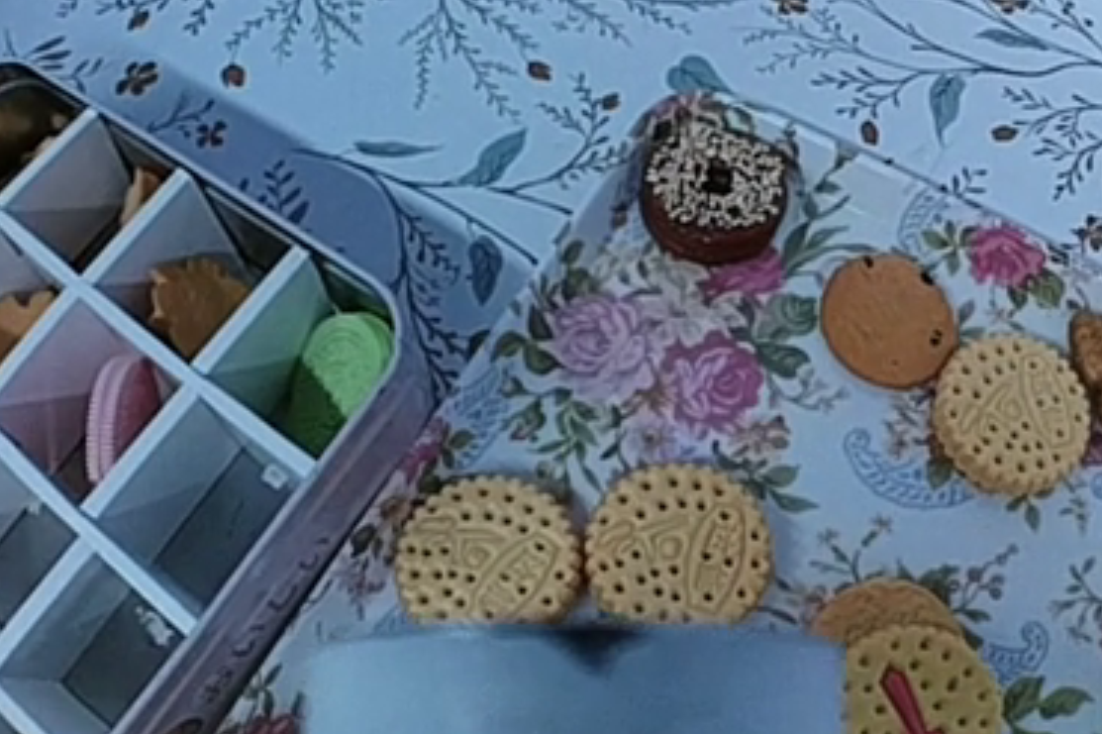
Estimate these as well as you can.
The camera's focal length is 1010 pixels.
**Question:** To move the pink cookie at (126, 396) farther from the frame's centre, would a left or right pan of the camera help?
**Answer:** right

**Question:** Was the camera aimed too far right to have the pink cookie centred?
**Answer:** yes

